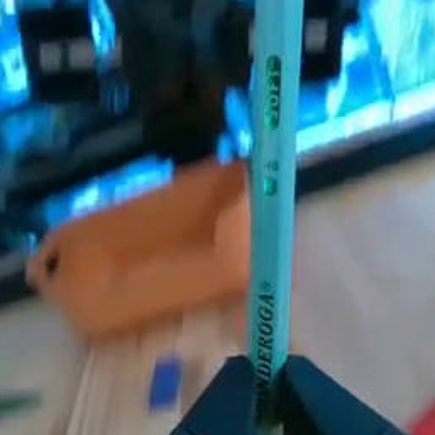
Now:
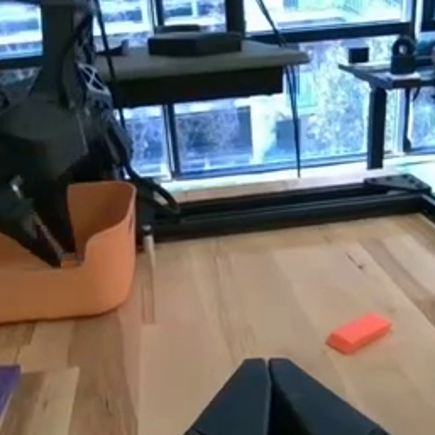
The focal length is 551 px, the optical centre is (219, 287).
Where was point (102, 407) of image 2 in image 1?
hidden
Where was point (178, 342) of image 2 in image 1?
[326, 303]
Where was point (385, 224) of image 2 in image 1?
out of view
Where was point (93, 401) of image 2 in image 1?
hidden
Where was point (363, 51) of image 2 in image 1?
out of view
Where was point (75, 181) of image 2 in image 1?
[183, 169]
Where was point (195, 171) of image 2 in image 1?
hidden
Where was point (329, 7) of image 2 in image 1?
out of view
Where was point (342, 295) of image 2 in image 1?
out of view
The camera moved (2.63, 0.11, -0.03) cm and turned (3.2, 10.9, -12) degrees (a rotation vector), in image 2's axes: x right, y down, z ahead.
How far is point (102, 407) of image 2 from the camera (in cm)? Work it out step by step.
Match in image 1: hidden, so can't triangulate
Estimated depth ≈ 35.8 cm
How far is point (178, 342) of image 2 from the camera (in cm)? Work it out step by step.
Match in image 1: (326, 303)
Lens distortion: small
Without the rotation = (326, 303) rotated by (-3.2, -10.9, 12) degrees = (212, 344)
Shift in x = 212 - 178 = 34 px
Pixels from centre = 212 - 219 = -7 px
Depth = (focal length * move right - pixels from centre * move ahead) / shift = (551 * 2.63 - (-7) * (-0.03)) / 34 = (1449.13 - 0.21) / 34 = 1448.92 / 34 = 42.6 cm
